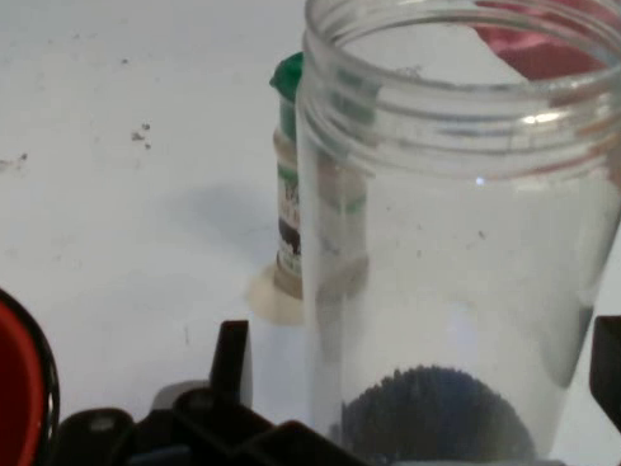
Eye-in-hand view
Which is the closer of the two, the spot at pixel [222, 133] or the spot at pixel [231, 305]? The spot at pixel [231, 305] is in front.
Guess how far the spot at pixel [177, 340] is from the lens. I'd say 316 millimetres.
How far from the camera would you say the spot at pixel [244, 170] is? The spot at pixel [244, 170] sits about 406 millimetres away.
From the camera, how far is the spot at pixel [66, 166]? It's about 412 millimetres away.
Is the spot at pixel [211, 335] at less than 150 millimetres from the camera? no
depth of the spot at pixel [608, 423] Maybe 283 millimetres.
